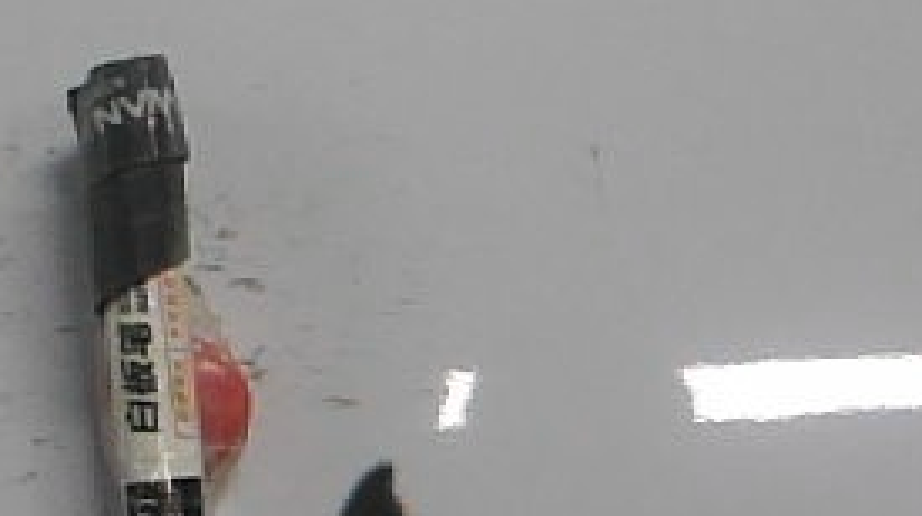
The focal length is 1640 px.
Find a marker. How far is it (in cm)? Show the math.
Location: (125, 108)
Endpoints: (106, 375), (196, 365)
Size in the image = √((196 − 106)² + (375 − 365)²) = 91 px
Physical size ≈ 1.6 cm
Depth = focal length × physical size / size in the image = 1640 × 1.6 / 91 = 28.8 cm
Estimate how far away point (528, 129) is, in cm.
33.9
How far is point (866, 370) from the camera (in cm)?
32.5
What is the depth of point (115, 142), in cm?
29.7
